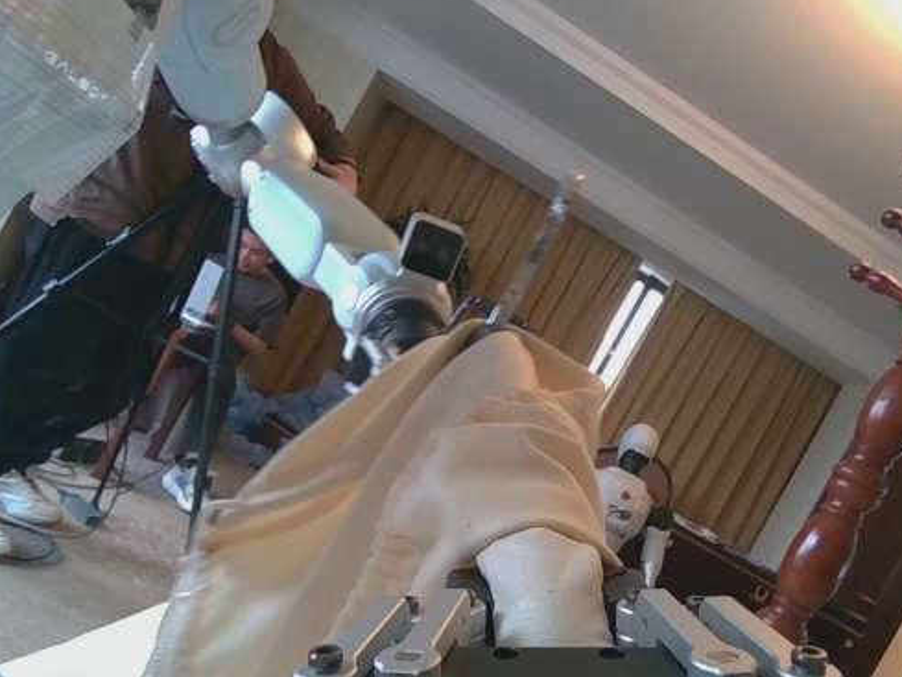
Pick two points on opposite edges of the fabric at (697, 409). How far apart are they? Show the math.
Actual size ≈ 153.7 cm
Edge pixels: (628, 368), (795, 466)
Size in pixels = √((795 - 628)² + (466 - 368)²) = 194 px
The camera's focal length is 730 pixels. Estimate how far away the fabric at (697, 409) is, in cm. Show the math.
Depth = focal length × actual size / size in pixels = 730 × 153.7 / 194 = 578.4 cm
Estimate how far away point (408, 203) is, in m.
4.916
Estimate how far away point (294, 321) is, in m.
4.870
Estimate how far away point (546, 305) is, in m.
5.248
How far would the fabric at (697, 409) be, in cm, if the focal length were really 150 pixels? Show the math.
Depth = focal length × actual size / size in pixels = 150 × 153.7 / 194 = 118.8 cm
